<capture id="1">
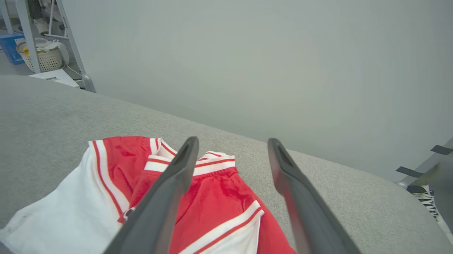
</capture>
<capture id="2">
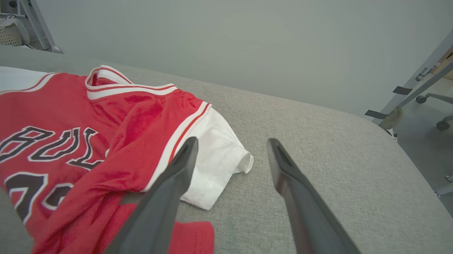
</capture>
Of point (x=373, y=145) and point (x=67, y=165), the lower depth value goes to point (x=67, y=165).
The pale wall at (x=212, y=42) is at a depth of 47 cm.
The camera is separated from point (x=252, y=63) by 49 cm.
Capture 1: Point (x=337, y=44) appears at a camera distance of 34 cm.
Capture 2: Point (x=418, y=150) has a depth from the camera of 118 cm.
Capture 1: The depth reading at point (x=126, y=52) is 52 cm.
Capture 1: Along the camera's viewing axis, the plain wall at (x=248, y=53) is 41 cm out.
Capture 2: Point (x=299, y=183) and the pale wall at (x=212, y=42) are 48 cm apart.
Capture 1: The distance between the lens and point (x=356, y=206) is 25 cm.
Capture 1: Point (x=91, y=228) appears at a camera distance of 16 cm.
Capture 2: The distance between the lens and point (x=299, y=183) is 7 cm.
